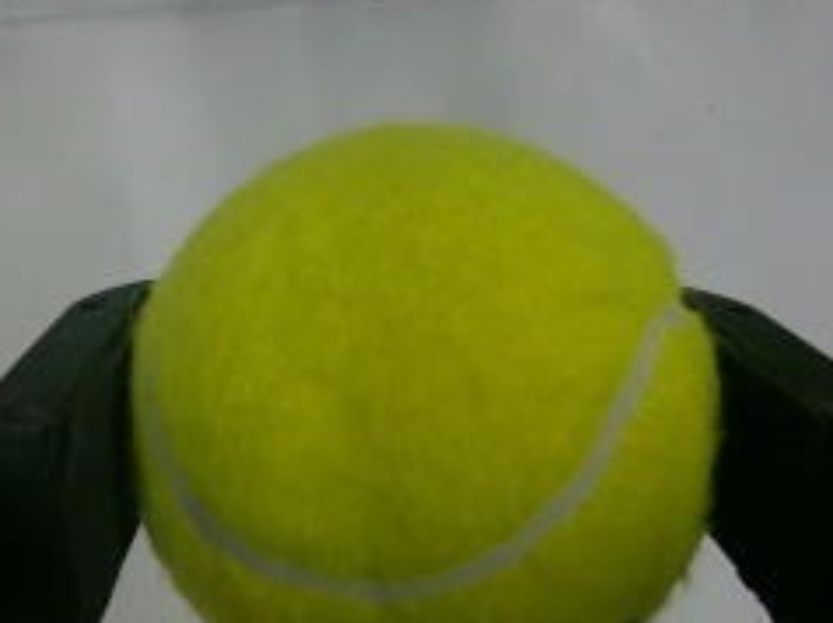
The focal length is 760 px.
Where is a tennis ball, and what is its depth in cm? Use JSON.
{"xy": [428, 386], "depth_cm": 6.6}
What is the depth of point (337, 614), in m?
0.066
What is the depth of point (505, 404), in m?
0.066
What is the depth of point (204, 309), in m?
0.075
